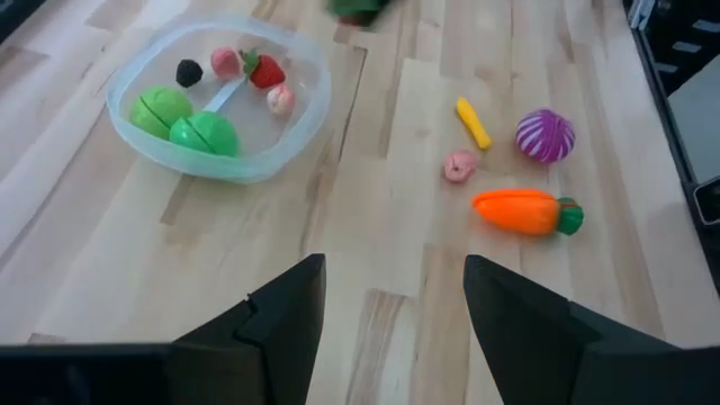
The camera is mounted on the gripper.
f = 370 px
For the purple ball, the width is 56mm.
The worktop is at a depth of 307mm.
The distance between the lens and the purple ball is 346mm.
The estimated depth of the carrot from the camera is 305mm.
